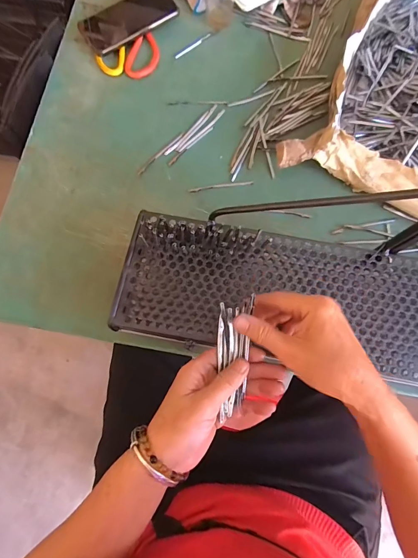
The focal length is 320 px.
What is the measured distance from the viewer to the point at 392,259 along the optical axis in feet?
1.522

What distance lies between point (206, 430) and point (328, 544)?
22.6 centimetres

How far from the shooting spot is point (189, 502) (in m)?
0.377

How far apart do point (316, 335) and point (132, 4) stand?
0.639 m

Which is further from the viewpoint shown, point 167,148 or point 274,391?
point 167,148

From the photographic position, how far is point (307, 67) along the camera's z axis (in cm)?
54.1

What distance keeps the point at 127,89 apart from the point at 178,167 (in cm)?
17.1

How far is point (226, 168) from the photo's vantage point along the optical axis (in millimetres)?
502

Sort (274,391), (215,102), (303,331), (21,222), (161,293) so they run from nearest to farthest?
(303,331)
(274,391)
(161,293)
(21,222)
(215,102)

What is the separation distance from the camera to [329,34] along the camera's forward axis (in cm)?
55.6

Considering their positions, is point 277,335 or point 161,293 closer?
point 277,335

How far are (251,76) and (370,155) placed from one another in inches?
9.74

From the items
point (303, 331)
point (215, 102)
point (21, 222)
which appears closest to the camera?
point (303, 331)

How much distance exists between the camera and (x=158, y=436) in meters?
0.276

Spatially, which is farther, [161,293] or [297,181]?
[297,181]

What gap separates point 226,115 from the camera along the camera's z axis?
20.51 inches

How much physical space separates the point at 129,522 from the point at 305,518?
0.207 m

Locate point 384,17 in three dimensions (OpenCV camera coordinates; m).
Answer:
(0.302, -0.449, 0.540)

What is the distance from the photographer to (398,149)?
1.565 feet

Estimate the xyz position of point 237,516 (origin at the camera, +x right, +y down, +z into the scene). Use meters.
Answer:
(0.032, 0.263, 0.362)

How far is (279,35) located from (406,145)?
29.9 centimetres

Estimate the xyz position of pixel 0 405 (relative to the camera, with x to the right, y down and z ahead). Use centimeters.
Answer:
(-65.6, 39.9, 103.3)

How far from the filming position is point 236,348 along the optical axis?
12.51 inches
